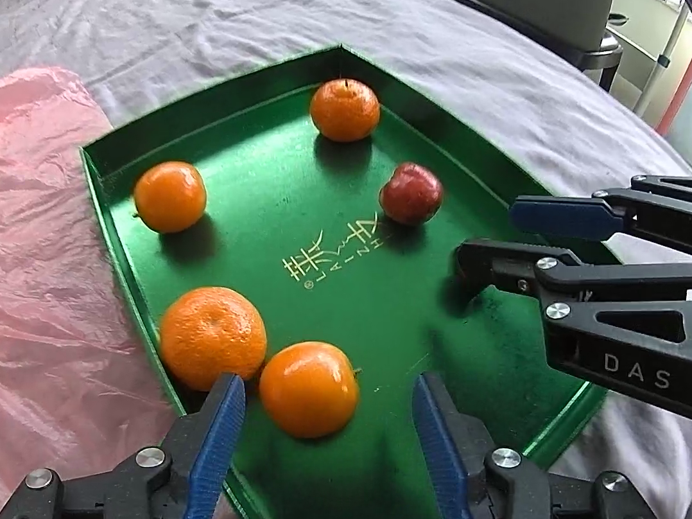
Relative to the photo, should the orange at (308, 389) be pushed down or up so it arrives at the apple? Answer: up
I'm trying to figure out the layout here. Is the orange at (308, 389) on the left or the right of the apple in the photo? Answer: left
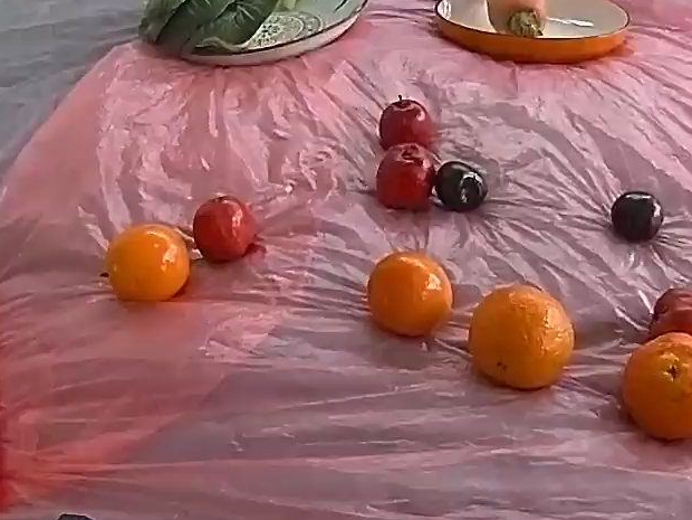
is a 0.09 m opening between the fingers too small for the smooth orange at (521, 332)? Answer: No
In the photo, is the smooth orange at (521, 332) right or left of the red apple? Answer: right
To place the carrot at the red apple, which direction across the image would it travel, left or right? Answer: left
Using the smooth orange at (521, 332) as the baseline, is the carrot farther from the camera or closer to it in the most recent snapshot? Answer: farther
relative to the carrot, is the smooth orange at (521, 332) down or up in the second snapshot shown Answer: down
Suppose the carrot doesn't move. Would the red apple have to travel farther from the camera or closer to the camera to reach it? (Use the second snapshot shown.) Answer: farther
